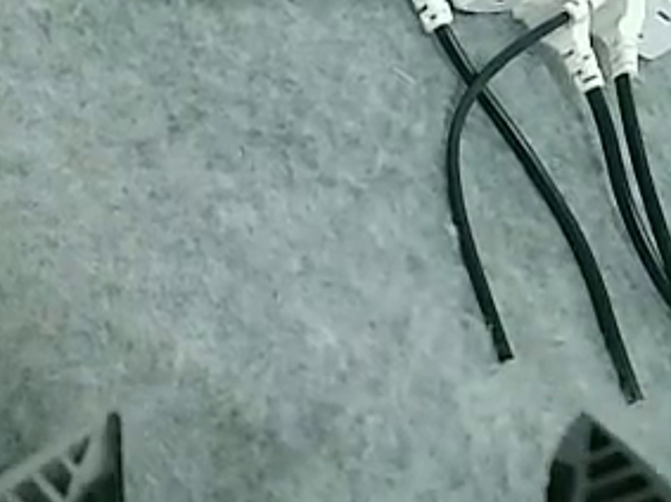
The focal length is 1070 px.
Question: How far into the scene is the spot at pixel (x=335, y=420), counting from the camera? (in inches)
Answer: 9.6 inches.

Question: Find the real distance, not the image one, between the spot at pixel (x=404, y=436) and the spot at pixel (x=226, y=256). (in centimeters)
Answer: 6.1 centimeters.

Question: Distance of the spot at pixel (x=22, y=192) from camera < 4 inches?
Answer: No.

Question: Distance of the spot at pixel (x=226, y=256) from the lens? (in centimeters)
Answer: 24.4 centimeters.

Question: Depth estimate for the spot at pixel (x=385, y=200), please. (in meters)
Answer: 0.292 meters.

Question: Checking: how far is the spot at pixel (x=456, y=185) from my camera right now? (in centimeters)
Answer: 31.0 centimeters.

